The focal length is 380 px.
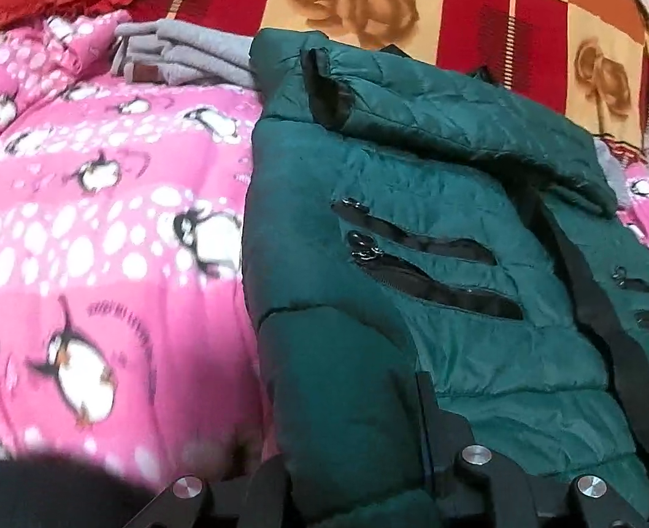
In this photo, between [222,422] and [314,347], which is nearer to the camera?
[314,347]

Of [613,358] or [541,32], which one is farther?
[541,32]

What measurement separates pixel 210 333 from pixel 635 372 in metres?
0.23

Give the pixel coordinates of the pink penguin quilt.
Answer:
(53, 236)

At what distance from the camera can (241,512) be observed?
0.206 feet

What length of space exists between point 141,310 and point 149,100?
283 millimetres

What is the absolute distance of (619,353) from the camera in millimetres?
158

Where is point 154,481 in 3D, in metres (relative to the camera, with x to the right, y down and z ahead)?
(-0.081, 0.094, 0.138)

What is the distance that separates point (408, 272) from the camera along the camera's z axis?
178mm

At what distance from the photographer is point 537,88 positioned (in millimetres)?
549

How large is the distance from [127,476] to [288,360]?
116 millimetres

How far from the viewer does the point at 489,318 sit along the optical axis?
16.2 centimetres

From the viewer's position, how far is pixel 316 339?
0.317 feet

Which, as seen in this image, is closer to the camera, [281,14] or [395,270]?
[395,270]

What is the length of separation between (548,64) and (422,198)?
565mm

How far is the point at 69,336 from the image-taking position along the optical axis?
0.502ft

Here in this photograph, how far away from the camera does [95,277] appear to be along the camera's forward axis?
17.3 centimetres

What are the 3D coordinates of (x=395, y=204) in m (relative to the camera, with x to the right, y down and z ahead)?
(0.041, -0.035, 0.219)
